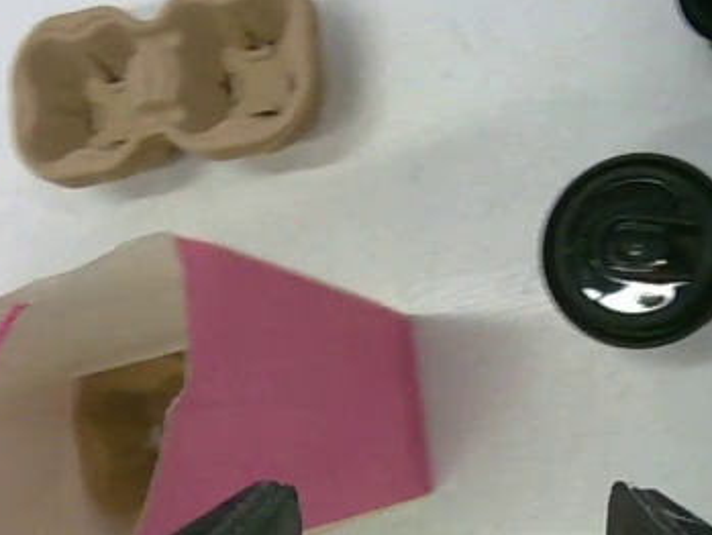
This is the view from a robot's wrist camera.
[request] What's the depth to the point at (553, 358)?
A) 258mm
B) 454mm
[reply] B
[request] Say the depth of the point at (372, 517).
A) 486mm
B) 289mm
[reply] A
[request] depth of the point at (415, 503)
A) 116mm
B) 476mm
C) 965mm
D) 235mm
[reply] B
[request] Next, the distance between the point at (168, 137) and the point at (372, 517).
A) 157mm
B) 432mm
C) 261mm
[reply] C
